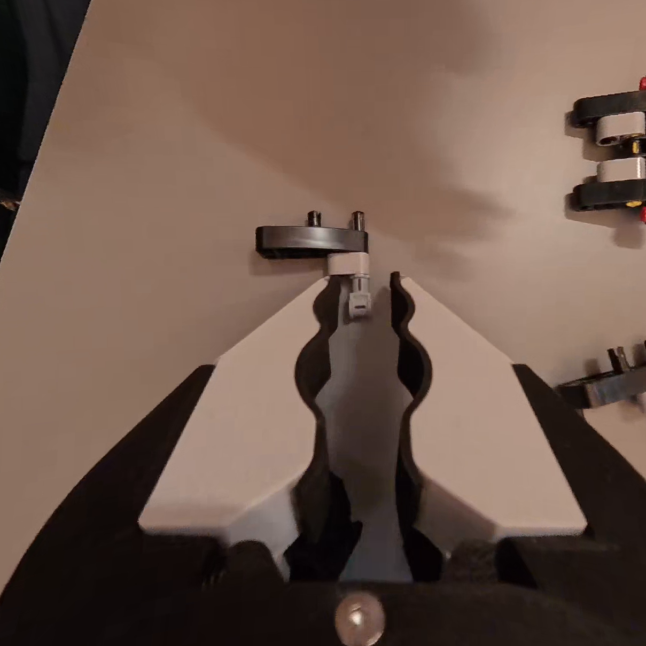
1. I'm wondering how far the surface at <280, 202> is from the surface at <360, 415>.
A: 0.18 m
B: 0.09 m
B
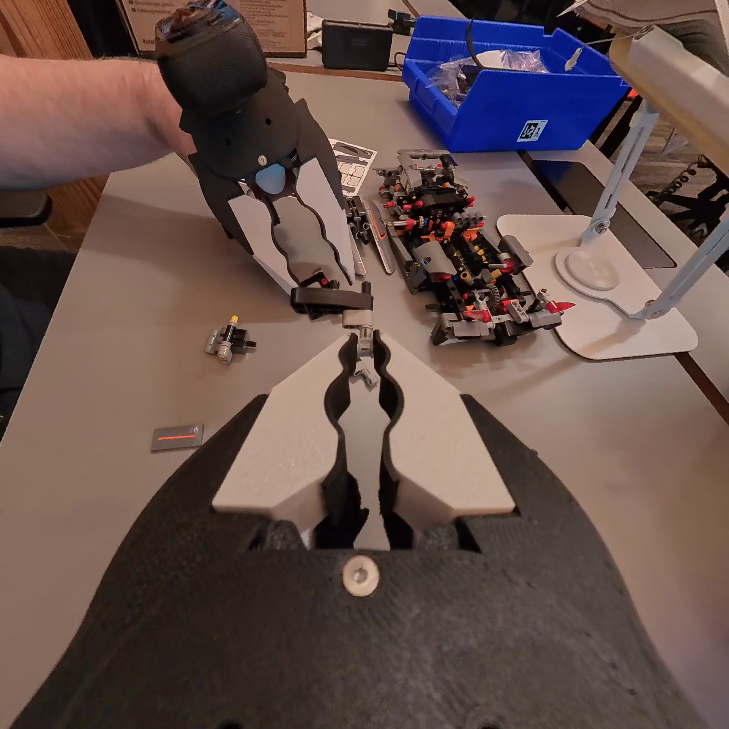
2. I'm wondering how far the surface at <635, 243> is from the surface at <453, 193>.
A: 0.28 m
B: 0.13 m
A
